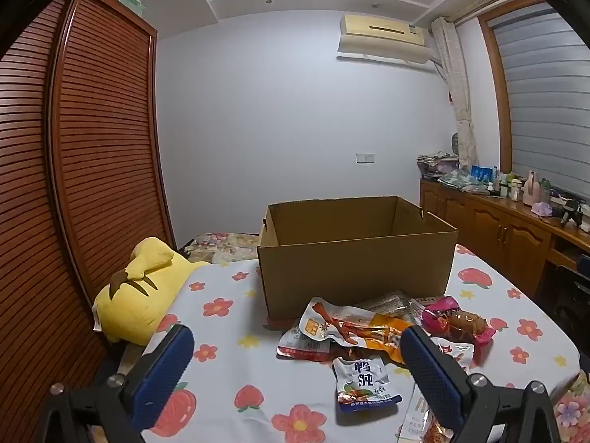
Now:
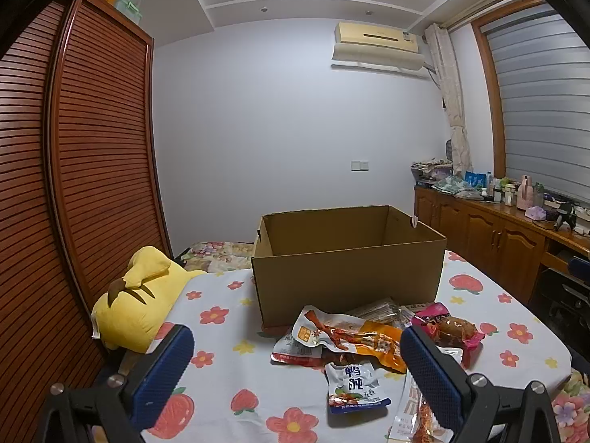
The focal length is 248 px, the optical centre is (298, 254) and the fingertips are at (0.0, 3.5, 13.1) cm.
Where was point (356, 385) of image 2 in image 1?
[366, 381]
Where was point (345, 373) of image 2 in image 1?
[354, 369]
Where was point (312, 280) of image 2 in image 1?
[320, 271]
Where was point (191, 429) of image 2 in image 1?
[193, 427]
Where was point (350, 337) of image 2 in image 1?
[359, 330]
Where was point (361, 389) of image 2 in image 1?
[371, 385]
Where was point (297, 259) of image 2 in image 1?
[304, 249]
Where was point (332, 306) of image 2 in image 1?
[340, 298]
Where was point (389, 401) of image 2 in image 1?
[400, 398]
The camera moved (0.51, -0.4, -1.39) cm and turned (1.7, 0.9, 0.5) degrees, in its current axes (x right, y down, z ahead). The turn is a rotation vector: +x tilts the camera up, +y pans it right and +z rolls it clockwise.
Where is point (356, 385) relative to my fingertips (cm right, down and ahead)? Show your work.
In image 1: (366, 381)
Lens distortion: too large to triangulate
Depth by eye ≈ 24.4 cm
Right of the camera ≈ 6.5 cm
Down from the camera ≈ 14.7 cm
Offset = (right, down, depth) - fingertips = (6.5, 14.7, 24.4) - (0.0, 3.5, 13.1) = (6.5, 11.2, 11.3) cm
Between the fingers? no
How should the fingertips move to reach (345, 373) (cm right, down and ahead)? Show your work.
In image 1: (354, 369)
Lens distortion: too large to triangulate
Depth by eye ≈ 26.2 cm
Right of the camera ≈ 5.5 cm
Down from the camera ≈ 13.9 cm
Offset = (right, down, depth) - fingertips = (5.5, 13.9, 26.2) - (0.0, 3.5, 13.1) = (5.5, 10.4, 13.1) cm
Between the fingers? no
